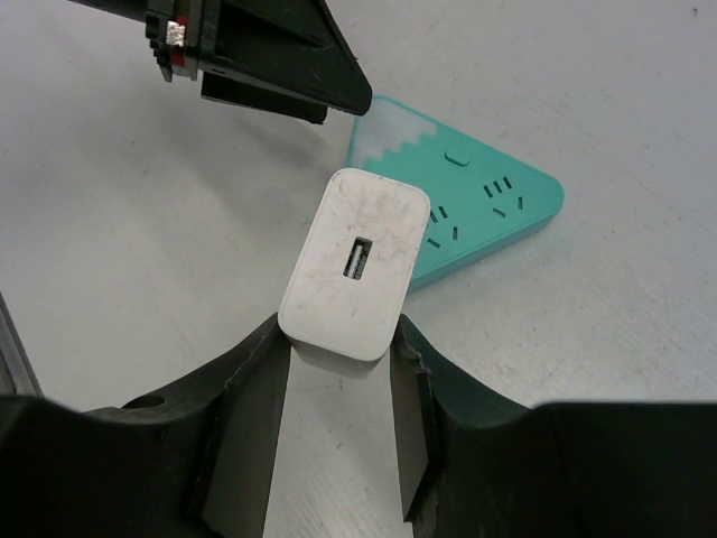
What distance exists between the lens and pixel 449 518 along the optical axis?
66 millimetres

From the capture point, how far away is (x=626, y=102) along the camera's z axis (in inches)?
11.95

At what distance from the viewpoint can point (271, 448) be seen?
0.378ft

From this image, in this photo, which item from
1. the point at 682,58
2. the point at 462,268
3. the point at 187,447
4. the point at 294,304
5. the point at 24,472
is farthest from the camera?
the point at 682,58

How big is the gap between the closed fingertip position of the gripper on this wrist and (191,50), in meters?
0.120

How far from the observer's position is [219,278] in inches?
11.63

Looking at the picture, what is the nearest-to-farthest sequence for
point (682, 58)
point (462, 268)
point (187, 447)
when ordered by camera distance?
point (187, 447) < point (462, 268) < point (682, 58)

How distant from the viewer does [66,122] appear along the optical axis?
1.231ft

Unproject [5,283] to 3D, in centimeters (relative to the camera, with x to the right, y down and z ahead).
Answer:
(-26.0, 0.5, 31.8)

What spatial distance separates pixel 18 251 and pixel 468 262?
33.0 cm

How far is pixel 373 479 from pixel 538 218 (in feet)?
0.561

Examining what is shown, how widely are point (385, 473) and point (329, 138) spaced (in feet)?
0.759

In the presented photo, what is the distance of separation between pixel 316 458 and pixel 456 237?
147 mm

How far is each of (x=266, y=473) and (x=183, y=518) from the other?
4.6 centimetres

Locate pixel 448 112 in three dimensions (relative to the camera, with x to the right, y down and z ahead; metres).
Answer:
(0.066, -0.120, 0.322)

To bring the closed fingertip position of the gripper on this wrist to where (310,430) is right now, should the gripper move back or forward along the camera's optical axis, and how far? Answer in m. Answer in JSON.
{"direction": "forward", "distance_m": 0.100}

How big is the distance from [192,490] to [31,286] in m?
0.331

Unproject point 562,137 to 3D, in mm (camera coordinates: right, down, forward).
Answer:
(141, -95, 300)

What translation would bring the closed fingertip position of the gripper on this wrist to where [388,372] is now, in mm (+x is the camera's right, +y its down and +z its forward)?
(23, 40, 107)

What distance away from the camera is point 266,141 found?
335 millimetres

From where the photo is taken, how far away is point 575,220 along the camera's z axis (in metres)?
0.276

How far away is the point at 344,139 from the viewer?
32.6 cm

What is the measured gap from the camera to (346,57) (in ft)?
0.664

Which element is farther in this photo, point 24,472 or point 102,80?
point 102,80

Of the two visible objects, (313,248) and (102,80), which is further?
(102,80)

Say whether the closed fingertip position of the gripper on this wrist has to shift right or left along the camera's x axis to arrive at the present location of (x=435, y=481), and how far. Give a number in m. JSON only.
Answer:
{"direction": "right", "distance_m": 0.018}

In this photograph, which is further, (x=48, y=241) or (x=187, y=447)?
(x=48, y=241)
